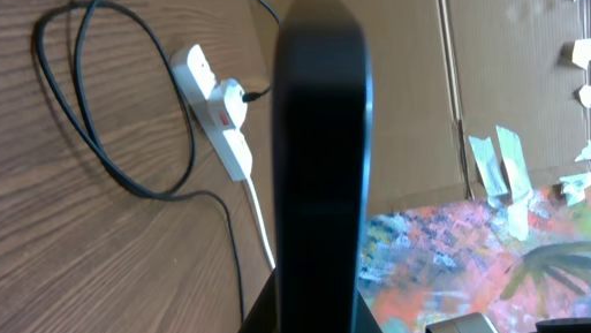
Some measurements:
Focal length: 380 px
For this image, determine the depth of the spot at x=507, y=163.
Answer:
Roughly 93.5 cm.
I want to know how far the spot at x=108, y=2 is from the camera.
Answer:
Roughly 34.3 cm.
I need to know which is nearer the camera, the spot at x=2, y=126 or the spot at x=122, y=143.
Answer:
The spot at x=2, y=126.
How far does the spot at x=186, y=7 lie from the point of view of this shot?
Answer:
Roughly 51.6 cm.
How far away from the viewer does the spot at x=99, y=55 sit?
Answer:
Roughly 32.8 cm.
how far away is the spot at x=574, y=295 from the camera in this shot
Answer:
Roughly 104.9 cm.
